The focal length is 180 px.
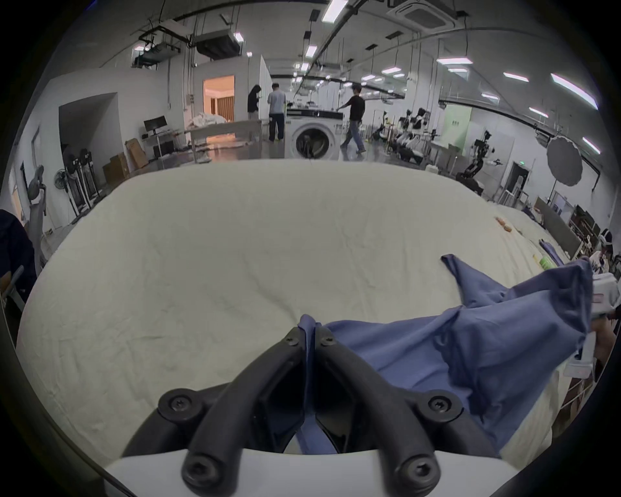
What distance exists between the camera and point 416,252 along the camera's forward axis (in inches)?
12.22

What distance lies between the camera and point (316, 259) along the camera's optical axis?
0.922 feet

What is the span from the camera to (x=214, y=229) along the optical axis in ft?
1.045

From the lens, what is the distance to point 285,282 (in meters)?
0.242

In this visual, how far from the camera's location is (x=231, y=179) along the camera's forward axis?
20.52 inches

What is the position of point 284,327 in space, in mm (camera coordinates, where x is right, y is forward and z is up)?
(-30, 193, -88)

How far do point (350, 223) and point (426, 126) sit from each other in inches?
202.74

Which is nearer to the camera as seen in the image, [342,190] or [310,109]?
[342,190]

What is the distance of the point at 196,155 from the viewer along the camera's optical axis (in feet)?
5.391

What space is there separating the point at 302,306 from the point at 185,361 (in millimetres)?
154

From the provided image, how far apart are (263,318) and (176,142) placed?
22.250 ft

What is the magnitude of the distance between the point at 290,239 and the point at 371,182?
0.415 metres

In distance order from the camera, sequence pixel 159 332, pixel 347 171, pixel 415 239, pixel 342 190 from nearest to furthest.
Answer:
pixel 159 332 → pixel 415 239 → pixel 342 190 → pixel 347 171

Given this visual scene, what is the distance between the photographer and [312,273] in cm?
25.8

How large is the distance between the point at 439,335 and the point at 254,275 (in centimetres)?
23.7

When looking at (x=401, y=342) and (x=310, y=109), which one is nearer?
(x=401, y=342)

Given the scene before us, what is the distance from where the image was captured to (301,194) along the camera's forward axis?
0.454 metres

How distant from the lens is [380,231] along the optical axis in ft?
1.157

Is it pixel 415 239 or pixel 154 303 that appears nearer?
pixel 154 303

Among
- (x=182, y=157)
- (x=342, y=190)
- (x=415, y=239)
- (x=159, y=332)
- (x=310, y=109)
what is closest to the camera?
(x=159, y=332)

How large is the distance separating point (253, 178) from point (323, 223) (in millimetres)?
327

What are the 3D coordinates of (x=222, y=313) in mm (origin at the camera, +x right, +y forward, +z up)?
(-107, 195, -78)

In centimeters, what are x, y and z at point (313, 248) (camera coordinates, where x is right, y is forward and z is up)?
(0.5, 29.8, 0.1)
